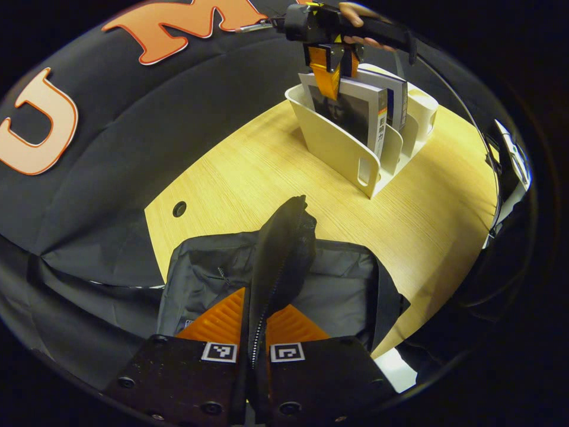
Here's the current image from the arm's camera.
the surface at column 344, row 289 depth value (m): 0.289
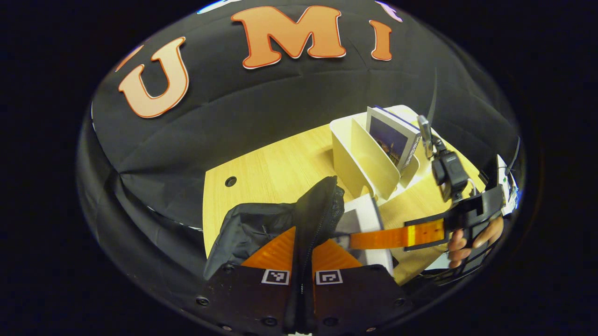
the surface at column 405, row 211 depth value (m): 0.347
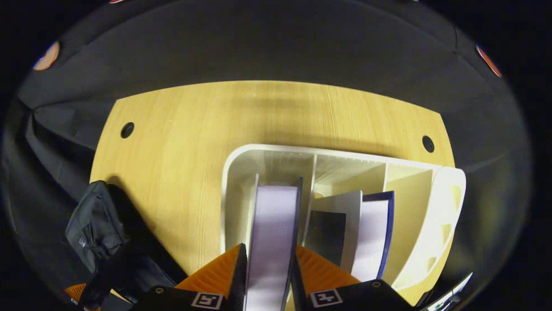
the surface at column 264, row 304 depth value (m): 0.099
